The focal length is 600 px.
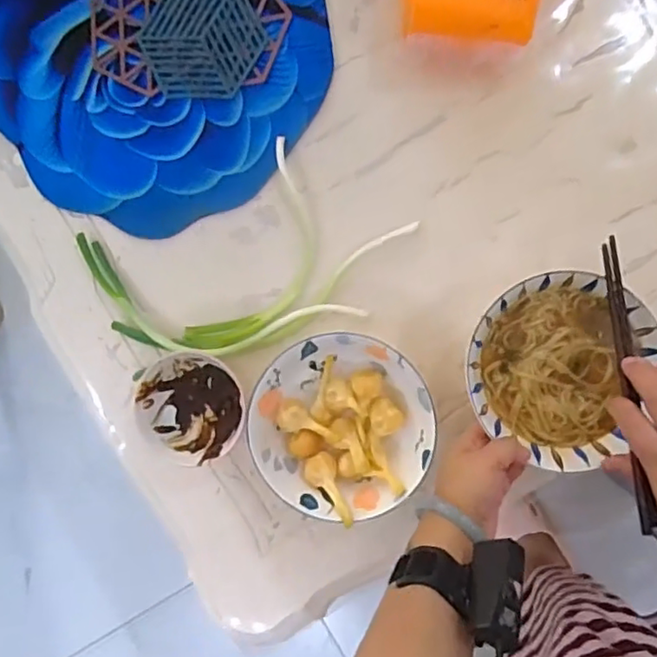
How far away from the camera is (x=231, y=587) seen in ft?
2.169

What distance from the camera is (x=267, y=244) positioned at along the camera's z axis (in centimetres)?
63.7

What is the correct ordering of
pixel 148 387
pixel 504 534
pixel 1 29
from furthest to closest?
pixel 504 534, pixel 1 29, pixel 148 387

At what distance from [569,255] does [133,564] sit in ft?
3.644

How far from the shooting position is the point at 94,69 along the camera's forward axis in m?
0.657

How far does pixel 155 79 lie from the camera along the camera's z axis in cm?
64.8

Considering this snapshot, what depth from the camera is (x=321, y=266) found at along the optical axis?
0.626m

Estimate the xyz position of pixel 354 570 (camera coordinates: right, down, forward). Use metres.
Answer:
(0.027, 0.256, 0.640)

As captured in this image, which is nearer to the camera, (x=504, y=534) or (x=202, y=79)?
(x=202, y=79)

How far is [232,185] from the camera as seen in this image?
25.40 inches

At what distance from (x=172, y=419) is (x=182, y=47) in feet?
1.292

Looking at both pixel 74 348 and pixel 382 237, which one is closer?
pixel 382 237

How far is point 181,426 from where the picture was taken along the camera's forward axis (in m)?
0.635

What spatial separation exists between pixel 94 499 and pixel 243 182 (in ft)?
2.959

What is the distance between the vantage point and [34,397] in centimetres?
121.7

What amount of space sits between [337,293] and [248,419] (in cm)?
15.8

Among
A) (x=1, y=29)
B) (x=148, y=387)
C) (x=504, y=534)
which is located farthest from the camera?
(x=504, y=534)

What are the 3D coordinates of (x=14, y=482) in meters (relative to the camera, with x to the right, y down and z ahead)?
(-0.639, 0.313, 1.229)

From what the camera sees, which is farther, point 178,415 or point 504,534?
point 504,534

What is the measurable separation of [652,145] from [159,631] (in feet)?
3.776

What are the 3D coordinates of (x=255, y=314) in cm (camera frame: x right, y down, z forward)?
(-7.7, -1.5, 63.2)

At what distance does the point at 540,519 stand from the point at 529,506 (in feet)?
0.096

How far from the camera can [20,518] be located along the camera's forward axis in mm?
1237
